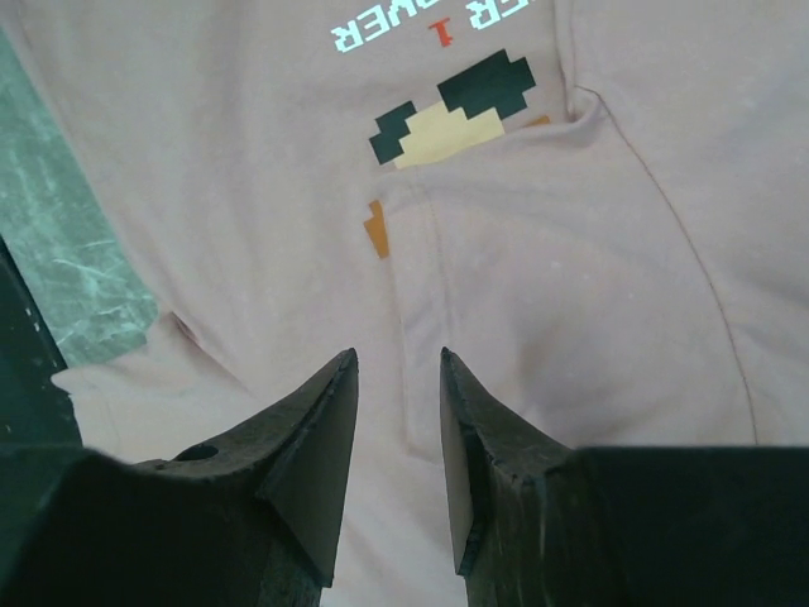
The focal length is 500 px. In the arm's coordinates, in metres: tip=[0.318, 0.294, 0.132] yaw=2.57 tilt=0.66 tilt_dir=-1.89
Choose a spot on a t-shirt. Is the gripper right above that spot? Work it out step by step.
T-shirt: at (551, 190)
Going straight down, the gripper lands at: (450, 284)
Gap right in the picture: about 0.049 m
Gap up in the picture: about 0.048 m
Picture right, in the arm's axes = (cos(yaw), sin(yaw)) = (cos(2.57), sin(2.57)) = (-0.841, 0.541)
Picture up, in the arm's axes = (-sin(yaw), cos(yaw)) = (-0.541, -0.841)
Move = gap right * picture right + gap up * picture up = 0.049 * (-0.841, 0.541) + 0.048 * (-0.541, -0.841) = (-0.067, -0.014) m
New position = tip + move = (0.318, 0.294) + (-0.067, -0.014) = (0.251, 0.280) m
Distance to move = sqrt((-0.067)^2 + (-0.014)^2) = 0.068 m
Lined up (within 0.02 m)? 0.068 >= 0.02, so no
